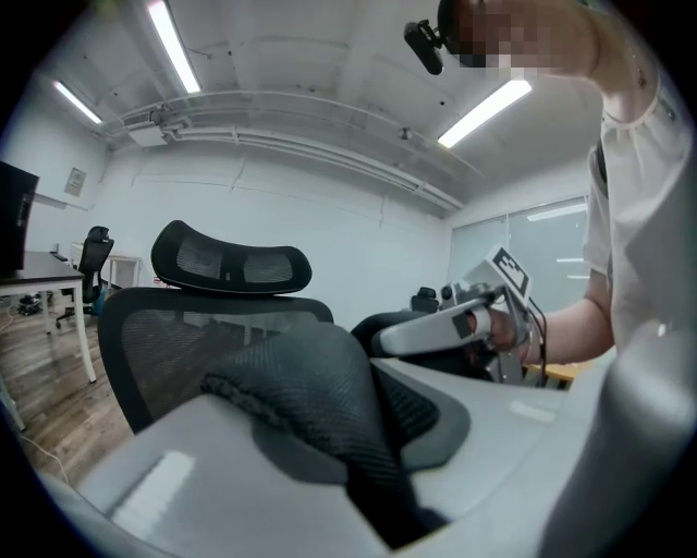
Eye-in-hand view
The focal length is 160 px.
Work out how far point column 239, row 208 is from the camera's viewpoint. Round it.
About 2.1 m.
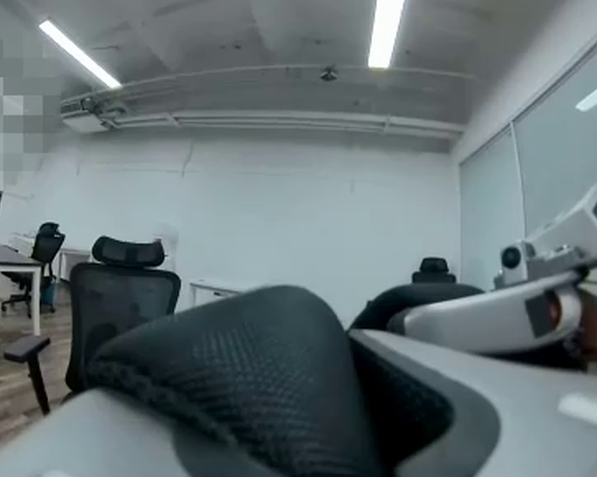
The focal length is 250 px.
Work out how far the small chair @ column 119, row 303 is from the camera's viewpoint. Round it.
About 1.1 m.
